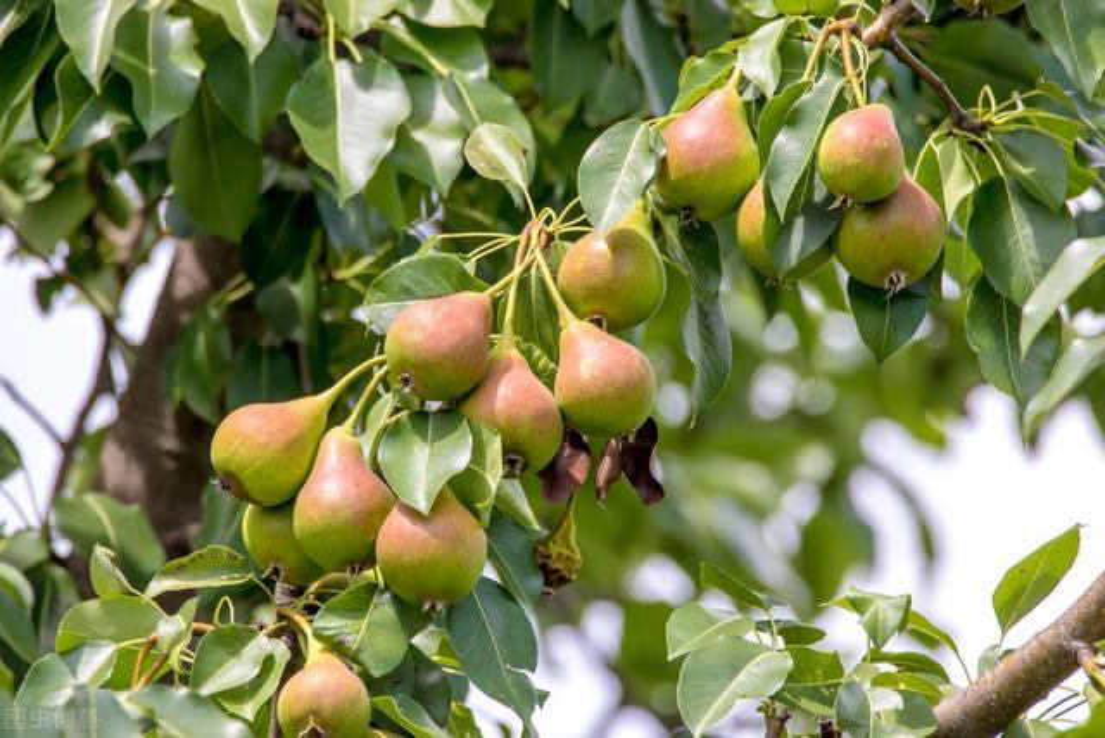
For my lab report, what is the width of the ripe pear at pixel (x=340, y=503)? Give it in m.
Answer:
about 0.04 metres
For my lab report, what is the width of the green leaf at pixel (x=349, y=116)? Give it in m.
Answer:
about 0.07 metres
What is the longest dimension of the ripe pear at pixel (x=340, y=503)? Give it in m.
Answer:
about 0.06 metres
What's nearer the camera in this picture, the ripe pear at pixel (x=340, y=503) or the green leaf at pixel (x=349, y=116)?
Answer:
the ripe pear
